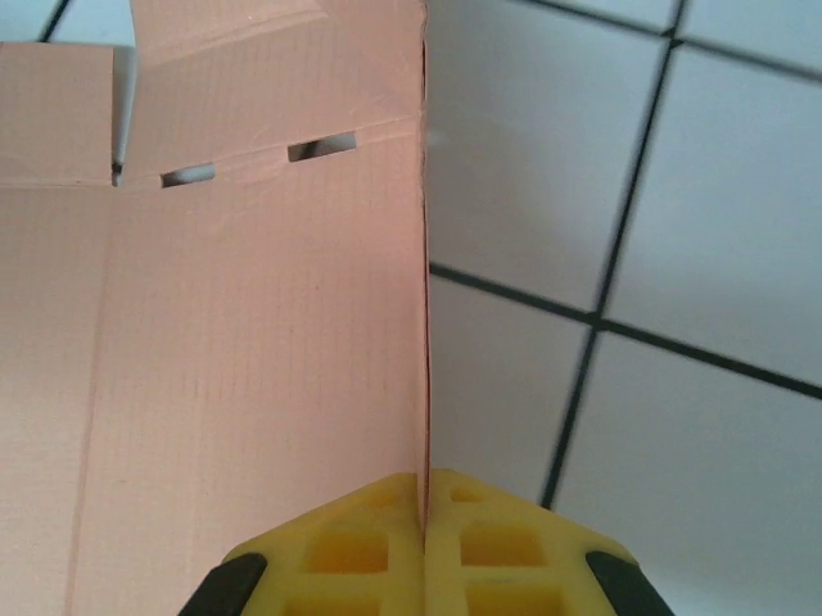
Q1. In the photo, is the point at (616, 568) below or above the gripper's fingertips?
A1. Below

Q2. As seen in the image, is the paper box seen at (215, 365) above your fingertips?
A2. Yes

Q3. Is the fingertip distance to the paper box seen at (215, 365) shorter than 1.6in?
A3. No

